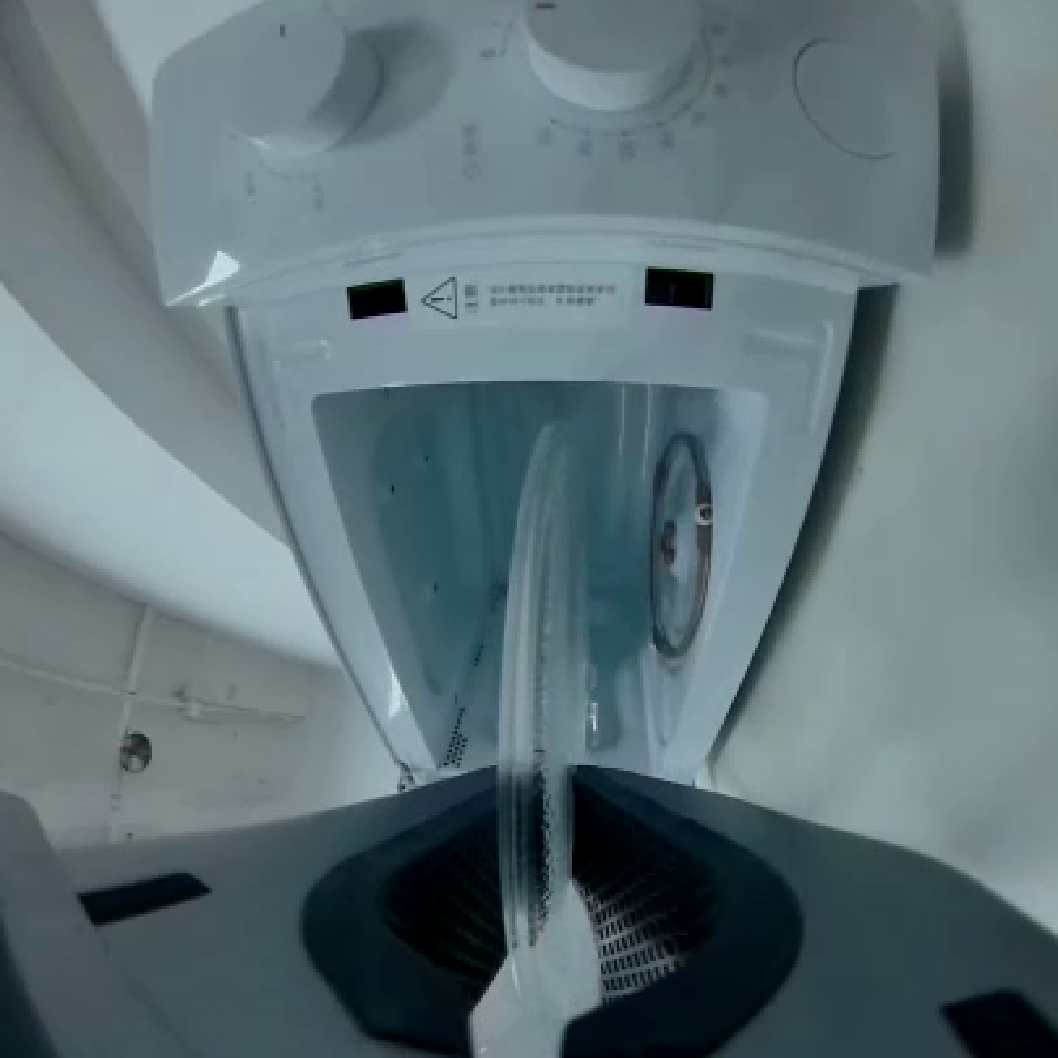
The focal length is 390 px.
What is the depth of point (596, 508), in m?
0.451
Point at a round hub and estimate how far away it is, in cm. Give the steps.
Position in the image: (677, 547)
Edges: (678, 657), (685, 435)
Size in pixels = √((685 - 678)² + (657 - 435)²) = 222 px
Actual size ≈ 16.0 cm
Depth = focal length × actual size / size in pixels = 390 × 16.0 / 222 = 28.1 cm
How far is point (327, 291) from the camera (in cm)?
10.3
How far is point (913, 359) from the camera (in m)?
0.101
